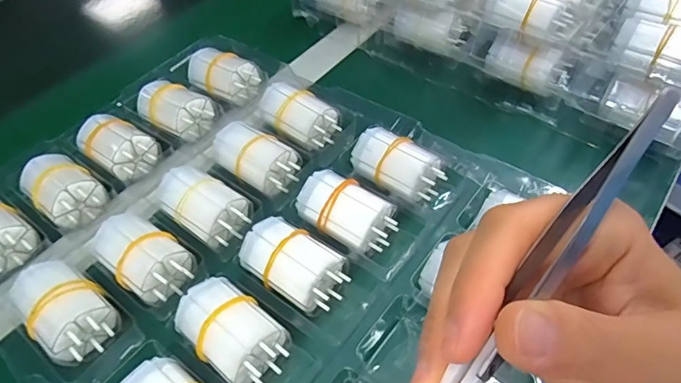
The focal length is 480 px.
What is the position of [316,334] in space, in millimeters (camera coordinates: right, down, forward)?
(-14, 84, 284)

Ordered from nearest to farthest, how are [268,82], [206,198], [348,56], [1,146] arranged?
[206,198] → [268,82] → [348,56] → [1,146]

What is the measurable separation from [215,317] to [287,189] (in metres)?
0.117

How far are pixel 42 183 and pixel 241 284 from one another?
0.573ft

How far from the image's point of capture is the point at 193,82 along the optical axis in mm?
426

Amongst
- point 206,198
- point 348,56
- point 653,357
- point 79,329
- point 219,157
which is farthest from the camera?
point 348,56

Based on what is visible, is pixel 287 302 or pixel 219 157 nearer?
pixel 287 302

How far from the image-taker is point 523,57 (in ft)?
1.253

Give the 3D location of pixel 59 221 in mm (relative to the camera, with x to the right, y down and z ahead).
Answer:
(-195, 21, 341)

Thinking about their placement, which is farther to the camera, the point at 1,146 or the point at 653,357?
the point at 1,146

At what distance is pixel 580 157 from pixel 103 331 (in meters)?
0.361

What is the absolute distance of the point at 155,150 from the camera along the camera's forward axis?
0.378 metres

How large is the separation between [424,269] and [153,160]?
0.228m

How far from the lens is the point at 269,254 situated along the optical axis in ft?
0.953

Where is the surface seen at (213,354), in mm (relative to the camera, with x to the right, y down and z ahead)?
(-68, 87, 259)

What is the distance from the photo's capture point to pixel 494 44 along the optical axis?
0.389 m

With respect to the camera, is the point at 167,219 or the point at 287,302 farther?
the point at 167,219

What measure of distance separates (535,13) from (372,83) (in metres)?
0.163

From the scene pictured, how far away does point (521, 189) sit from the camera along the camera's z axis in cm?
31.5

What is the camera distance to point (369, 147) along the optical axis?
1.102ft

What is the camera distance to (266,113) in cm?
38.3

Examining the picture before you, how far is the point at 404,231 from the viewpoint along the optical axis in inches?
12.88

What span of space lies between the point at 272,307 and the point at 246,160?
0.110 m
